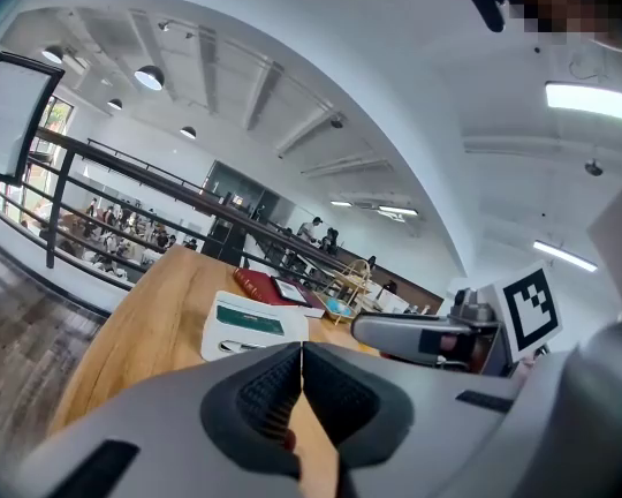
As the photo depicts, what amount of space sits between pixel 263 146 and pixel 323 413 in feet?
21.19

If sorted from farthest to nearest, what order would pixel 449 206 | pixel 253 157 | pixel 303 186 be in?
pixel 303 186 → pixel 253 157 → pixel 449 206

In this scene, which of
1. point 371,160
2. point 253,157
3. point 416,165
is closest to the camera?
point 416,165

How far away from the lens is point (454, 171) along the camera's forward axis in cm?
211.7

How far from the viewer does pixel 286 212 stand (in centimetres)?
589.0

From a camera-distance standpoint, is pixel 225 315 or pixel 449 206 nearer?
pixel 225 315

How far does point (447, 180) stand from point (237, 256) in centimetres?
279.4

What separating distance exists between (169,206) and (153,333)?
552.3 cm

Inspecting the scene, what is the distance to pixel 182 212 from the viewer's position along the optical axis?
14.000 ft

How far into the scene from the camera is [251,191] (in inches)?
223.26

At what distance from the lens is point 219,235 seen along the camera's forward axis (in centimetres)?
487.9

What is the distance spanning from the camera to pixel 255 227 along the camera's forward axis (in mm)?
1090

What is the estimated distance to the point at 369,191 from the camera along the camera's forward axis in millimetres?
5321

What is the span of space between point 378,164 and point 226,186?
4627 mm

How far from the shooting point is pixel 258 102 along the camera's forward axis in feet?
11.72

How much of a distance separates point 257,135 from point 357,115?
5.04 m

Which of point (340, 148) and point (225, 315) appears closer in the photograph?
point (225, 315)

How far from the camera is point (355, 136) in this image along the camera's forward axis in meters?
3.48

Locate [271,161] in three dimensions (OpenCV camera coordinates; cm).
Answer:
(-132.5, -298.0, 551.4)

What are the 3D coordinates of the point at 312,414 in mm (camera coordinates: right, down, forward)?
(8, 339, 272)

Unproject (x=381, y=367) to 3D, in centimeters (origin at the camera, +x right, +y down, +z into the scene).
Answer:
(3.2, 5.2, 6.4)

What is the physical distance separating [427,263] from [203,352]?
17.285 feet
